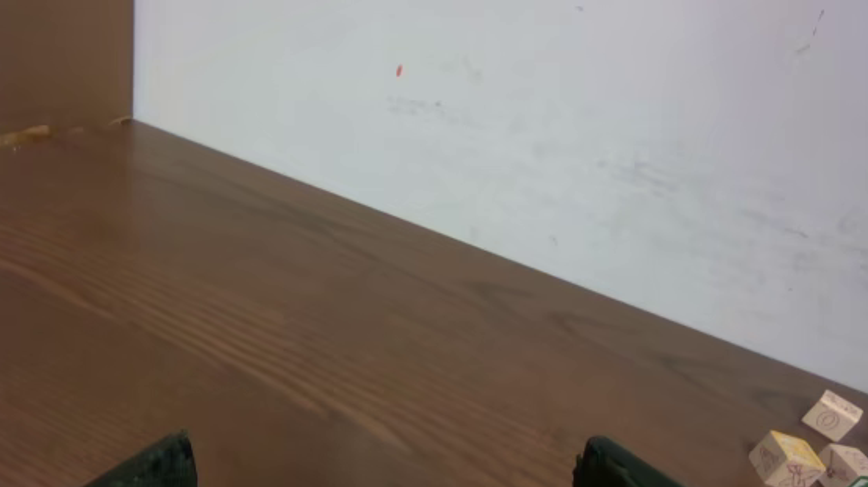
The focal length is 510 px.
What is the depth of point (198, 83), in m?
0.645
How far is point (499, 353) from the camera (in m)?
0.445
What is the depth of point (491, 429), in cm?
36.1
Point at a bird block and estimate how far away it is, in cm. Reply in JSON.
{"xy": [788, 467], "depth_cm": 37.6}
